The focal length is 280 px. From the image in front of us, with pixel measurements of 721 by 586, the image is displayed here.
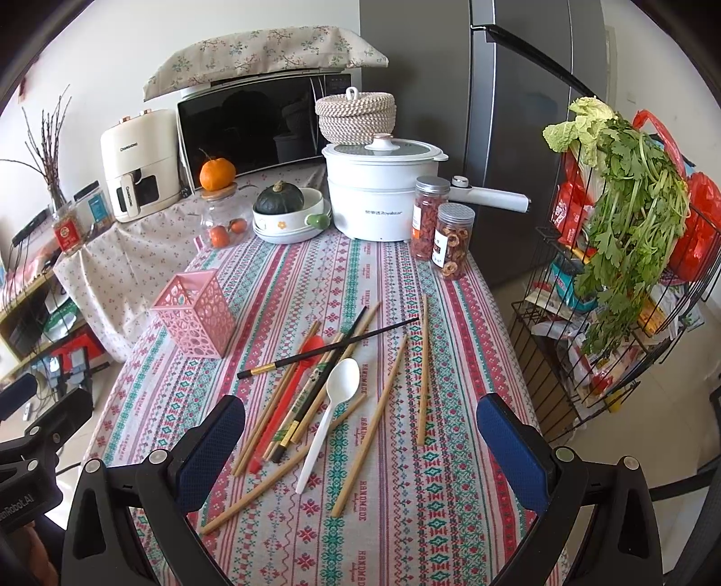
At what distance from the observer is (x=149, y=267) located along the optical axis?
2.024 feet

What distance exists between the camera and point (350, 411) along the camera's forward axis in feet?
0.93

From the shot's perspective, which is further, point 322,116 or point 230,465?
point 322,116

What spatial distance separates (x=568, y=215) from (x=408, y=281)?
0.29 meters

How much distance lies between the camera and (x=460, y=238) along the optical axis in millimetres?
393

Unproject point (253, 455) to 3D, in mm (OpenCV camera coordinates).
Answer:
(-112, 142, 246)

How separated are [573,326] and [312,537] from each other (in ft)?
1.53

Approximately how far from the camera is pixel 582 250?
31.7cm

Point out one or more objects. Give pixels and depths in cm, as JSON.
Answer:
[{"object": "pink perforated holder", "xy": [196, 313], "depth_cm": 28.1}, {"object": "white spoon", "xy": [331, 410], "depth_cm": 27.6}, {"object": "red spoon", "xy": [288, 396], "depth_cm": 29.3}, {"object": "squash", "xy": [279, 198], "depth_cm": 48.7}, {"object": "black chopstick", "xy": [329, 347], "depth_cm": 34.0}, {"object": "orange", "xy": [218, 174], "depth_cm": 45.8}]

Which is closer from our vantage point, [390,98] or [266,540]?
[266,540]

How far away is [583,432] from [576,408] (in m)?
0.26

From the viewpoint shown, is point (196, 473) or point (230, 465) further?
point (230, 465)

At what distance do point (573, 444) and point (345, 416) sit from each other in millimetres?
605

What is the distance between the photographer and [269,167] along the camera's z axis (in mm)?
609

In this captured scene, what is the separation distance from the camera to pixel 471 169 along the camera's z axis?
22.04 inches

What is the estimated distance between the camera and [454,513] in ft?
0.64

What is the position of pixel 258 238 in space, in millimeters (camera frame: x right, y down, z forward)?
(-229, -172, 565)

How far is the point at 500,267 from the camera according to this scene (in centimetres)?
81.9
